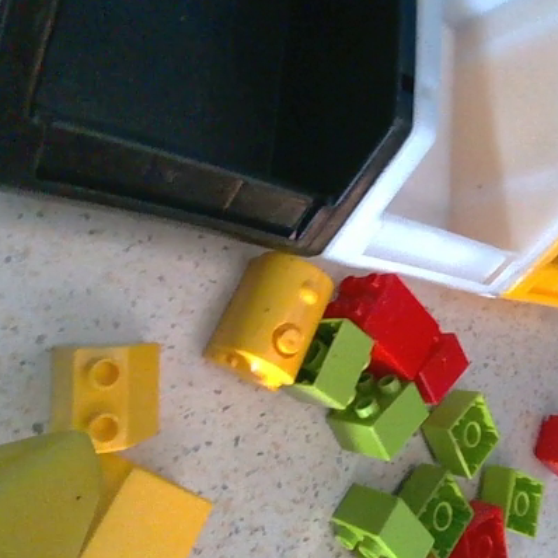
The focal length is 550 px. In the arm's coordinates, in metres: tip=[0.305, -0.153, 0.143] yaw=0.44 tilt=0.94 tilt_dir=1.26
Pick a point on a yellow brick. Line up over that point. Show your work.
Yellow brick: at (143, 534)
Going straight down, the gripper lands at: (138, 410)
Offset right in the picture ≈ 0.002 m
Offset up in the picture ≈ -0.036 m
Picture right, in the arm's axes = (cos(yaw), sin(yaw)) = (cos(0.44), sin(0.44)) = (0.905, 0.426)
Picture up, in the arm's axes = (-sin(yaw), cos(yaw)) = (-0.426, 0.905)
Move = offset right · picture right + offset up · picture up = 0.002 · (0.905, 0.426) + (-0.036) · (-0.426, 0.905) = (0.017, -0.032) m
Goal = tip + move = (0.305, -0.153) + (0.017, -0.032) = (0.322, -0.185) m
Distance to move = √(0.017² + (-0.032)²) = 0.036 m
Lined up to begin with (within 0.02 m)? 0.036 ≥ 0.02, so no
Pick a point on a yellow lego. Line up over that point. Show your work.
Yellow lego: at (271, 317)
Going straight down, the gripper lands at: (138, 410)
Offset right in the picture ≈ 0.047 m
Offset up in the picture ≈ 0.031 m
Picture right, in the arm's axes = (cos(yaw), sin(yaw)) = (cos(0.44), sin(0.44)) = (0.905, 0.426)
Picture up, in the arm's axes = (-sin(yaw), cos(yaw)) = (-0.426, 0.905)
Move = offset right · picture right + offset up · picture up = 0.047 · (0.905, 0.426) + 0.031 · (-0.426, 0.905) = (0.029, 0.048) m
Goal = tip + move = (0.305, -0.153) + (0.029, 0.048) = (0.334, -0.105) m
Distance to move = √(0.029² + 0.048²) = 0.056 m
Lined up to begin with (within 0.02 m)? 0.056 ≥ 0.02, so no
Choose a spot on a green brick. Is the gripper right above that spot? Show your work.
Green brick: at (375, 522)
Going straight down, the gripper lands at: (138, 410)
Offset right in the picture ≈ 0.103 m
Offset up in the picture ≈ -0.053 m
Picture right, in the arm's axes = (cos(yaw), sin(yaw)) = (cos(0.44), sin(0.44)) = (0.905, 0.426)
Picture up, in the arm's axes = (-sin(yaw), cos(yaw)) = (-0.426, 0.905)
Move = offset right · picture right + offset up · picture up = 0.103 · (0.905, 0.426) + (-0.053) · (-0.426, 0.905) = (0.116, -0.004) m
Goal = tip + move = (0.305, -0.153) + (0.116, -0.004) = (0.421, -0.157) m
Distance to move = √(0.116² + (-0.004)²) = 0.116 m
Lined up (within 0.02 m)? 0.116 ≥ 0.02, so no
